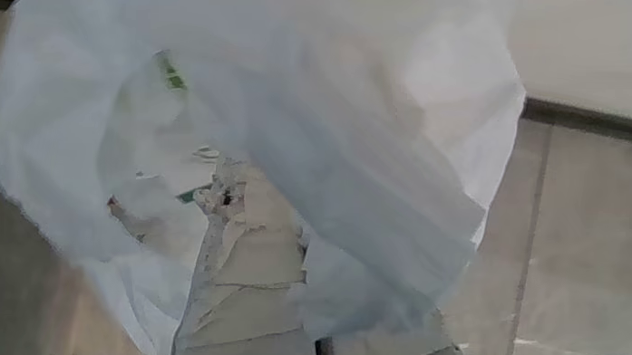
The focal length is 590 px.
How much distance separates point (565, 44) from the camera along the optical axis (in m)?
0.418

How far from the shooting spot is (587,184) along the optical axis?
2.087 ft

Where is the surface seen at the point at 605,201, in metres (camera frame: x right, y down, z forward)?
(0.293, 0.024, 0.641)

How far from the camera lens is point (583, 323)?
633 mm

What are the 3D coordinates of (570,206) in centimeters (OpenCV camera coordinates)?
(25.5, 2.9, 63.1)

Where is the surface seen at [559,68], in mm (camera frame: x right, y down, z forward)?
(185, -84, 473)

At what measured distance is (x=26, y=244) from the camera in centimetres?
49.9

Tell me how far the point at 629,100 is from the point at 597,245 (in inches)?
6.81

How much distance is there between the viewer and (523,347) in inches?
24.26

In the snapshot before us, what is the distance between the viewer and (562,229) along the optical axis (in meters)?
0.628

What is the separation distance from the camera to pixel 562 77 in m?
0.495

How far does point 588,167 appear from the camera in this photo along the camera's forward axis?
0.637 meters

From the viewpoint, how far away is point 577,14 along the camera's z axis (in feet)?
1.176
